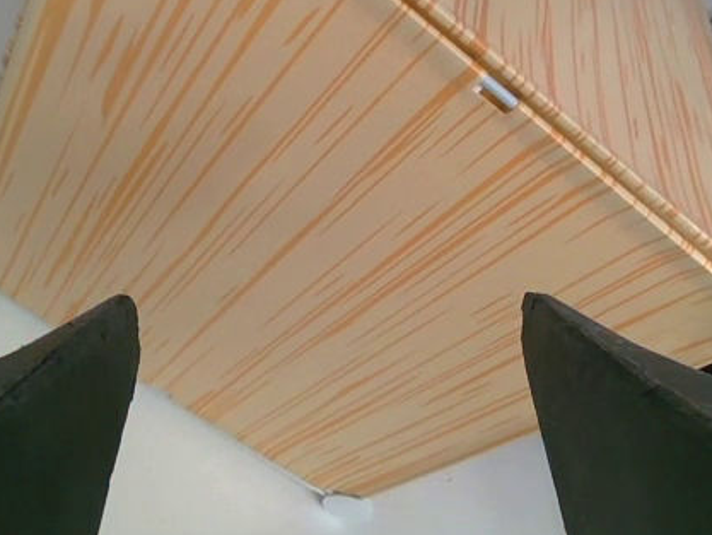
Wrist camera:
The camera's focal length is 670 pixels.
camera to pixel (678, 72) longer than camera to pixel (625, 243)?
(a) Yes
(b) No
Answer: (a)
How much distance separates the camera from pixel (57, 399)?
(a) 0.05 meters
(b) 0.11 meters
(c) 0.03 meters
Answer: (b)
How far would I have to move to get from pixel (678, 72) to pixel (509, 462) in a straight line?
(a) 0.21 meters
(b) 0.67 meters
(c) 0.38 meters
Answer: (c)
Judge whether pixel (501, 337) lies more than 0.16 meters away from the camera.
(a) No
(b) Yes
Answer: (b)
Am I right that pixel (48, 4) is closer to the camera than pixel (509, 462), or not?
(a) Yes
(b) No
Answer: (a)
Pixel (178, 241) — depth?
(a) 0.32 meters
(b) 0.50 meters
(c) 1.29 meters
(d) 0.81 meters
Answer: (a)
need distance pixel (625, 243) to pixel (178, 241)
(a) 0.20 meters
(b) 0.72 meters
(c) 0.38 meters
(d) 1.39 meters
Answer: (a)
